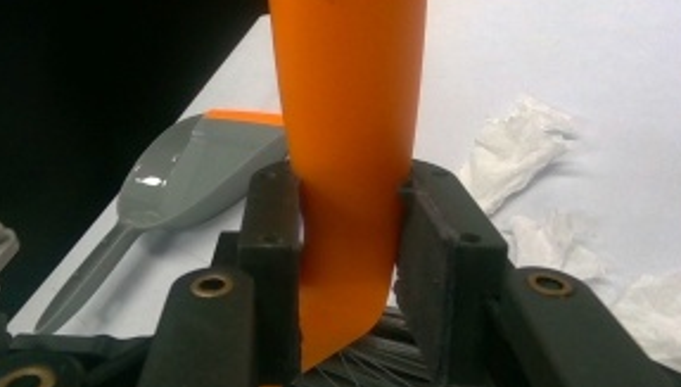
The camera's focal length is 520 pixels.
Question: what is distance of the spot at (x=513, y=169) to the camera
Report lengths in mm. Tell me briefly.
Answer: Seen from the camera, the spot at (x=513, y=169) lies at a depth of 263 mm.

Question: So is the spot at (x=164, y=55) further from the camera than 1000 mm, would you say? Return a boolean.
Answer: false

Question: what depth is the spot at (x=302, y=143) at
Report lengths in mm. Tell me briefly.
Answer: From the viewpoint of this photo, the spot at (x=302, y=143) is 91 mm away.

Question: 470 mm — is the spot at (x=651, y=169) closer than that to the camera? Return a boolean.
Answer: true

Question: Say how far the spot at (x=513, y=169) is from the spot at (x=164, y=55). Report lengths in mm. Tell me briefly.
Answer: Measured point to point, the spot at (x=513, y=169) and the spot at (x=164, y=55) are 494 mm apart.

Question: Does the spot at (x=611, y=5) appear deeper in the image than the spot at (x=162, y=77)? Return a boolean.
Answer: false

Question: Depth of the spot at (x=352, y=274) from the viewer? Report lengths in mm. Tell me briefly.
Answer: The spot at (x=352, y=274) appears at a camera distance of 99 mm.

